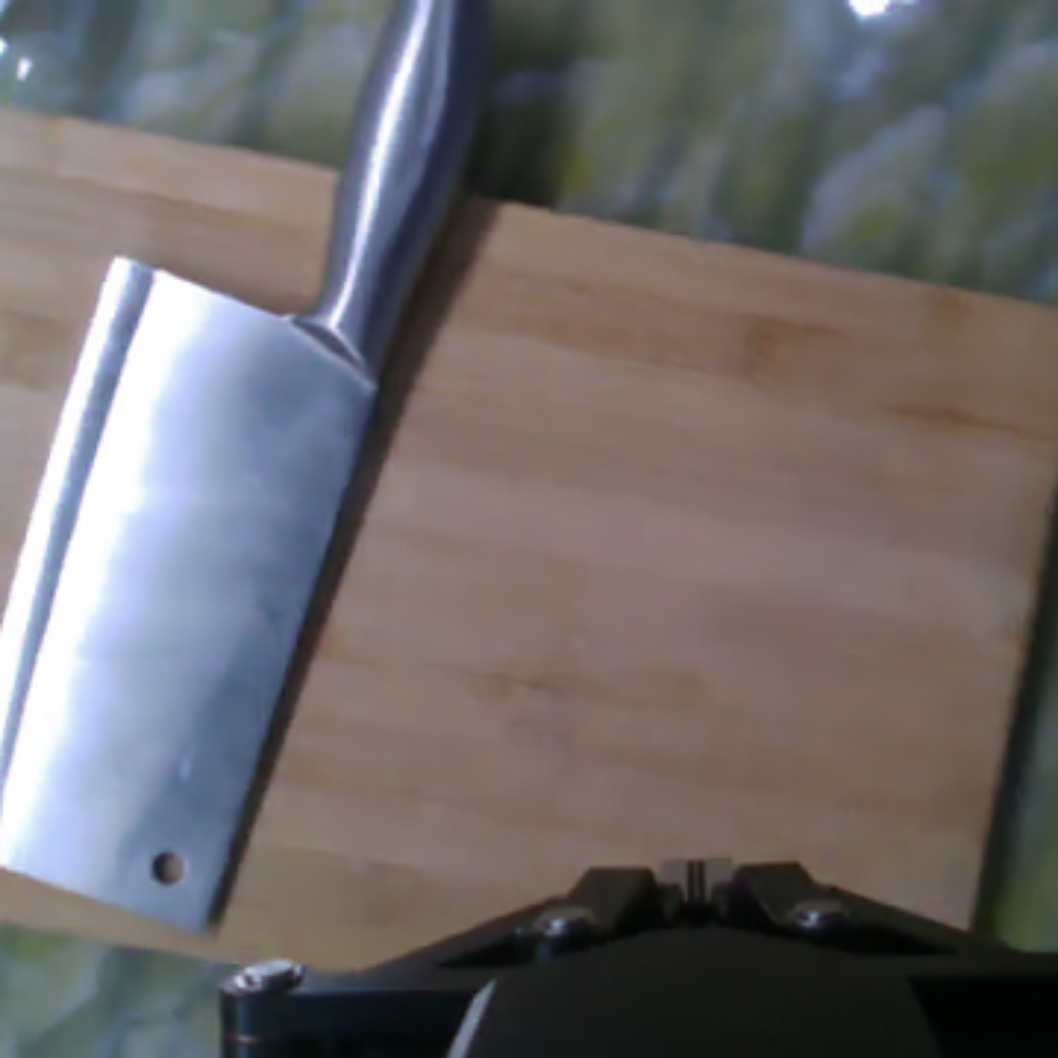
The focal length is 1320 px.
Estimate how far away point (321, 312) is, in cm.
37.5
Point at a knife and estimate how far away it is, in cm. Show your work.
Position in the image: (221, 392)
Edge pixels: (75, 380), (354, 473)
Size in the image = √((354 - 75)² + (473 - 380)²) = 294 px
Physical size ≈ 8.4 cm
Distance from the camera = focal length × physical size / size in the image = 1320 × 8.4 / 294 = 37.7 cm
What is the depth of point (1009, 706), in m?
0.399
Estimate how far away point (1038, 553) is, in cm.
39.6
